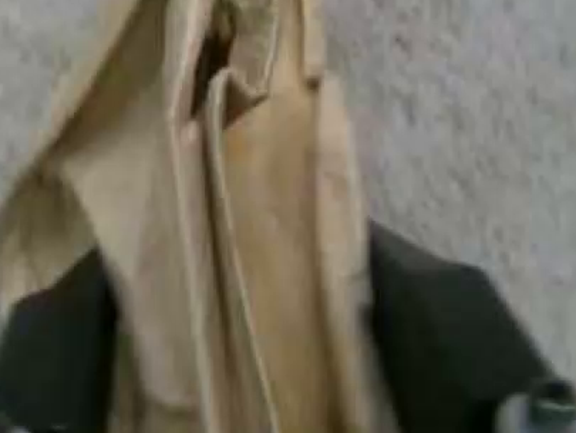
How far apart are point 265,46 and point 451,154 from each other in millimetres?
58

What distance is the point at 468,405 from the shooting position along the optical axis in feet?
0.290

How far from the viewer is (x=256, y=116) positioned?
12.0 cm

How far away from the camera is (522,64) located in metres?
0.176

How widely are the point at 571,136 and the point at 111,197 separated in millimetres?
111

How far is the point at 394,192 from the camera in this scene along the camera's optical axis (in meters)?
0.156

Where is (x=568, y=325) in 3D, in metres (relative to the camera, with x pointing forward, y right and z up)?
(0.154, 0.057, -0.017)

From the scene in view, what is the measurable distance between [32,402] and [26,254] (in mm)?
46

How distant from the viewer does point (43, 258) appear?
12.3cm

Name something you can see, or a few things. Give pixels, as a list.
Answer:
- paper (218, 265)

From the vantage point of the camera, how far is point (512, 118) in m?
0.170

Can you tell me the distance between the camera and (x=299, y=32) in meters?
0.129

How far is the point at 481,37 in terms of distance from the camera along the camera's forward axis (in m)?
0.177

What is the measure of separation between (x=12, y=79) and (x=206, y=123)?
59 mm

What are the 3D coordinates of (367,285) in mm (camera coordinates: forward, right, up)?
(116, 12, -8)
